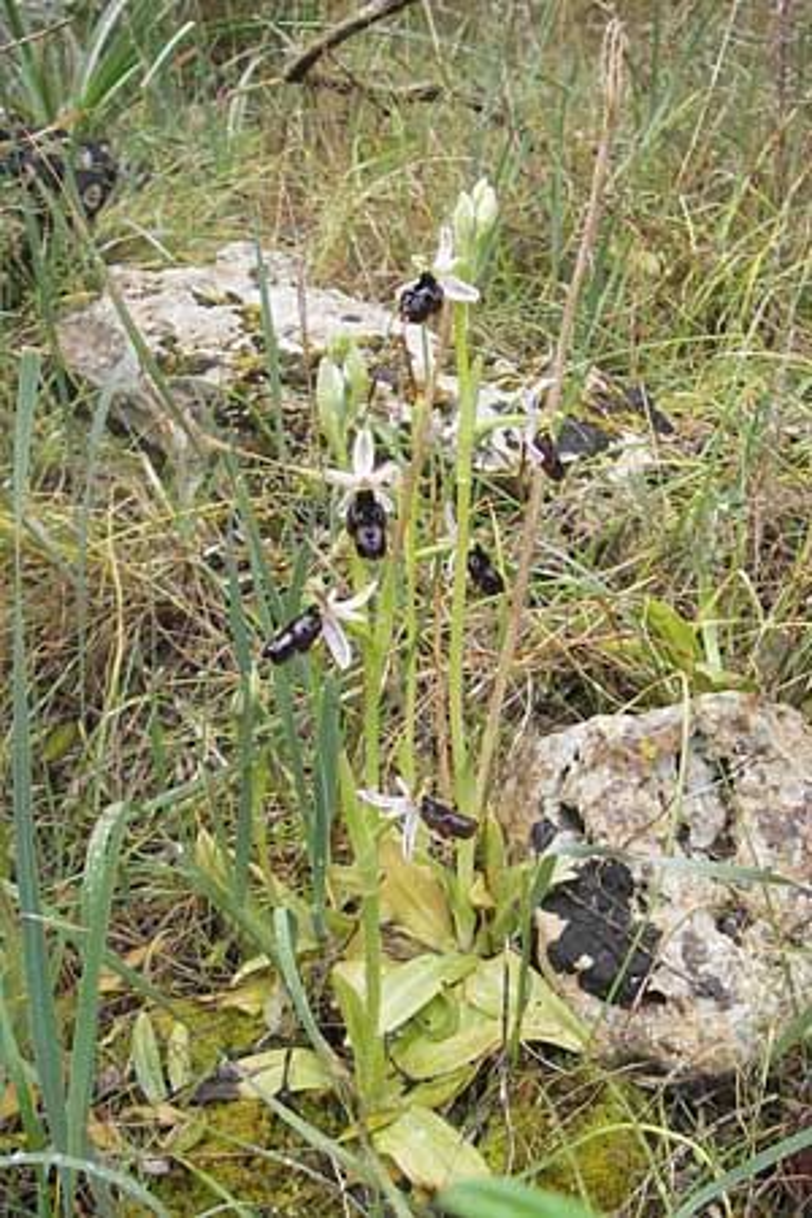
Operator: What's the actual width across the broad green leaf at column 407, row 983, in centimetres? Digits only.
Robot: 2.0
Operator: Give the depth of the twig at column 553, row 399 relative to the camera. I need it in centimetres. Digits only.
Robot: 90.7
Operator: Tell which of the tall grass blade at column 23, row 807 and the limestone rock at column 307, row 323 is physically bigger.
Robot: limestone rock
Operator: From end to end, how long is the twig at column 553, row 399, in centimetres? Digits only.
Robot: 29.2
